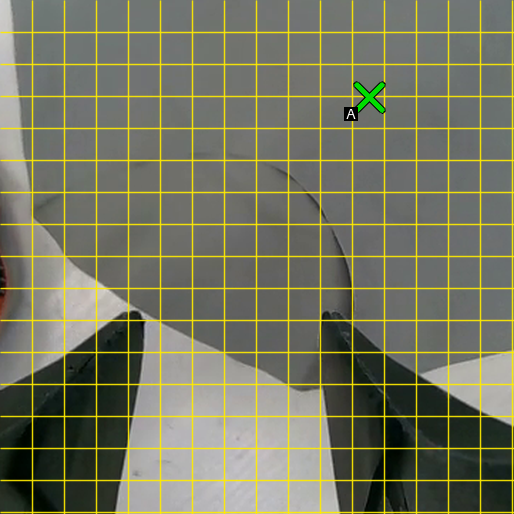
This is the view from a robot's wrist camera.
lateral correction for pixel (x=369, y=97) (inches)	2 right
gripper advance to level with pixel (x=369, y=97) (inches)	5
